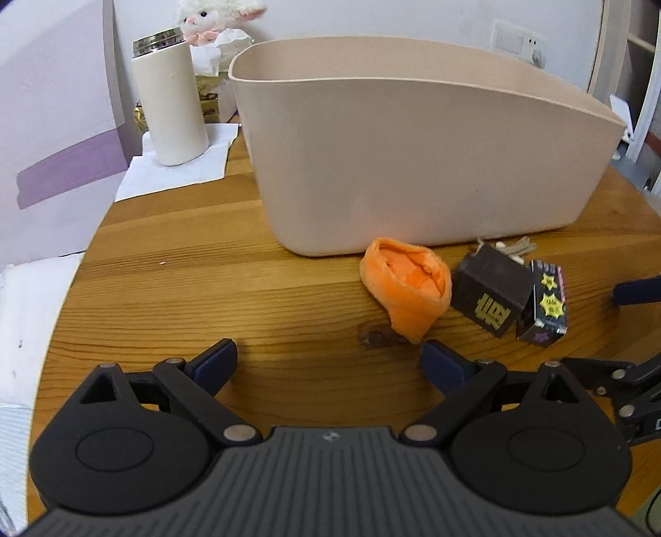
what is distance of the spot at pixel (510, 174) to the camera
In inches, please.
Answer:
6
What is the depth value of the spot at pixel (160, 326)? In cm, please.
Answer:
17
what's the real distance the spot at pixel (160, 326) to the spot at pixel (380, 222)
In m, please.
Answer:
0.15
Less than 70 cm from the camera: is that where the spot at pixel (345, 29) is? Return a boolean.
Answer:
true
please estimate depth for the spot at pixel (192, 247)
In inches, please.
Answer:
9
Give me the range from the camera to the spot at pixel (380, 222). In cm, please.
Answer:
18
